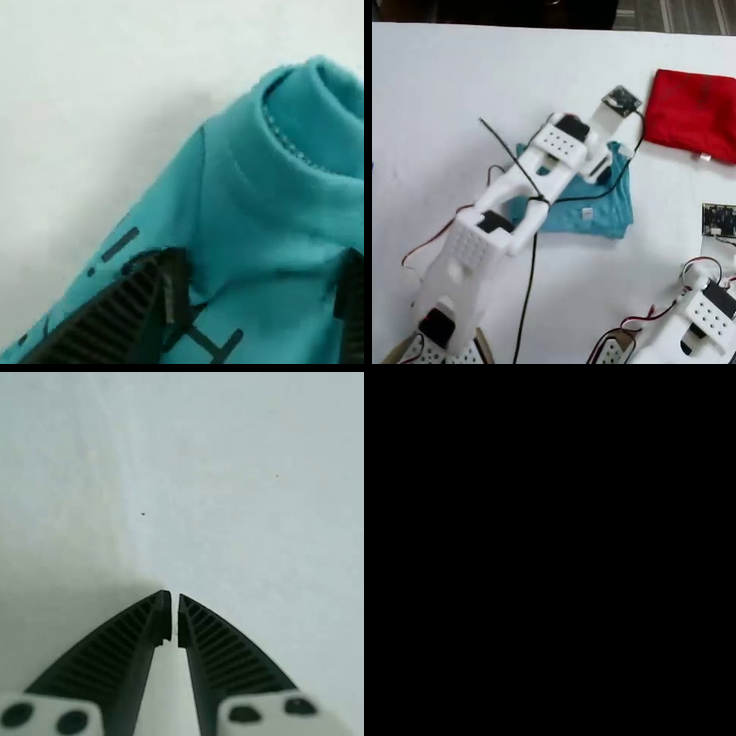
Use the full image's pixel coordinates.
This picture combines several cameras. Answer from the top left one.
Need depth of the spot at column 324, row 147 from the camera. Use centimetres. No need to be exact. 13 cm
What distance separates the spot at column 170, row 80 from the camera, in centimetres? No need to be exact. 17 cm
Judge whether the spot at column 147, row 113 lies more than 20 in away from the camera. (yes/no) no
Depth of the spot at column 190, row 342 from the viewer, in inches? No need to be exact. 5 in
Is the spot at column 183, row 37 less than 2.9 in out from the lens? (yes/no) no
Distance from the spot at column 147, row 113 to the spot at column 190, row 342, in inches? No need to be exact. 3 in
